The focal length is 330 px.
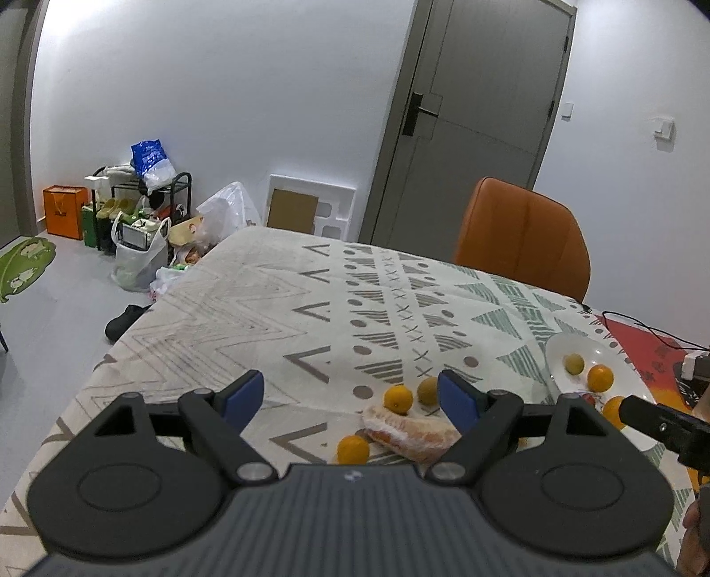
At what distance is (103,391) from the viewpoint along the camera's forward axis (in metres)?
0.202

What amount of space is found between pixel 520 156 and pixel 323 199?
110.0 cm

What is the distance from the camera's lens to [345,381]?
286 mm

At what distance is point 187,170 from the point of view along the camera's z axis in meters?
1.581

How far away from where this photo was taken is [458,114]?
1423mm

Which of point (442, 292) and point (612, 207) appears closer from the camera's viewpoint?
point (442, 292)

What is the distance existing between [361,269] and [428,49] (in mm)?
1448

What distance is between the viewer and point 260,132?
4.905ft

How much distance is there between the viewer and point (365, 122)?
1470 mm

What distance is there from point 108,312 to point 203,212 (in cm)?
67.7

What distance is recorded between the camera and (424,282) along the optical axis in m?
0.480

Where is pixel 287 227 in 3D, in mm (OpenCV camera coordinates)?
(-337, -360, 1689)

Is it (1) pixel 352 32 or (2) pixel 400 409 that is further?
(1) pixel 352 32

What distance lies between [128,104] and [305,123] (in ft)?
3.627

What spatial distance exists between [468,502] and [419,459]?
19.3 centimetres

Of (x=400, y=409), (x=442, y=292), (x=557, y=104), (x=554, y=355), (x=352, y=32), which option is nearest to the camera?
(x=400, y=409)

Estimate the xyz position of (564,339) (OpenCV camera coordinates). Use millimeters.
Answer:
(280, 57, 367)

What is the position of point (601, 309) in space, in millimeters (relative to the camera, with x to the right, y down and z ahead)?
(963, 49, 1009)

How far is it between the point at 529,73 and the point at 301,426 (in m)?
1.909

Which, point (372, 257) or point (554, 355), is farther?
point (372, 257)

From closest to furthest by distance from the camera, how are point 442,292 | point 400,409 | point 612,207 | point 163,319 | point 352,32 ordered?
point 400,409
point 163,319
point 442,292
point 612,207
point 352,32

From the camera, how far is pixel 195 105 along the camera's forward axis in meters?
1.397

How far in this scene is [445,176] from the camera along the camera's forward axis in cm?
159.8
